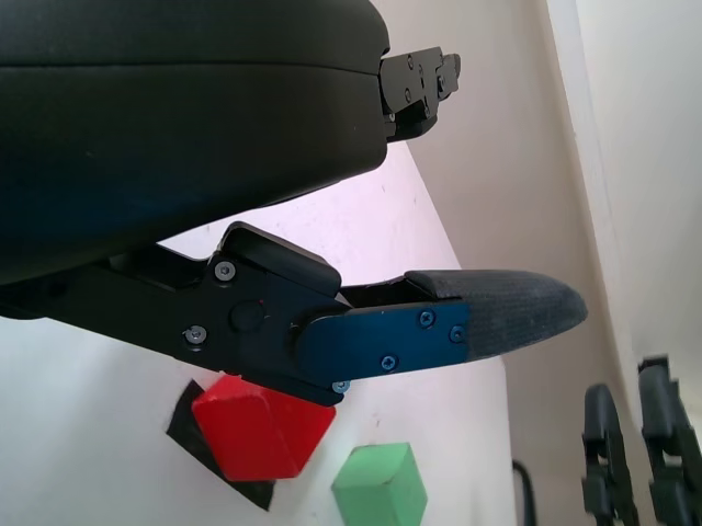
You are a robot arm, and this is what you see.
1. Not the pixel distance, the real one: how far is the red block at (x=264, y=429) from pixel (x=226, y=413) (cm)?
1.6 centimeters
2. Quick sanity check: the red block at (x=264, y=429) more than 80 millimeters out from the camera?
yes
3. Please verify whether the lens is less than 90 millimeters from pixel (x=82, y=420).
no
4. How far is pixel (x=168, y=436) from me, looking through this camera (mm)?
154 millimeters
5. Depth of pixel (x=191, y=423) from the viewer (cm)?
16.3 centimeters
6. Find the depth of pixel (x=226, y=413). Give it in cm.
15.9 centimeters
